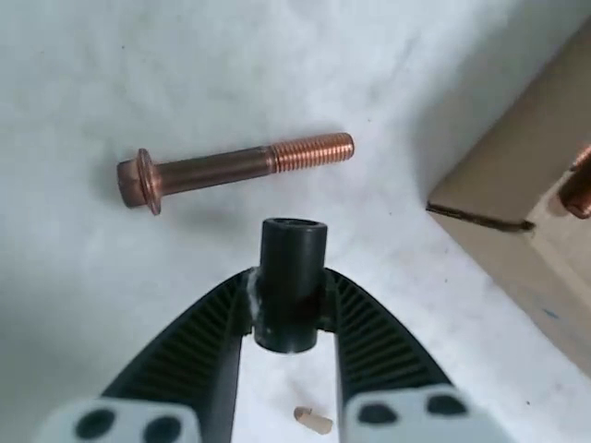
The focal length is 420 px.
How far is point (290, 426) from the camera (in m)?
0.159
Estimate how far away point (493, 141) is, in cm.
15.5
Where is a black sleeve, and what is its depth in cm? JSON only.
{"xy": [294, 242], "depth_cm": 11.4}
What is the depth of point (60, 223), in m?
0.137
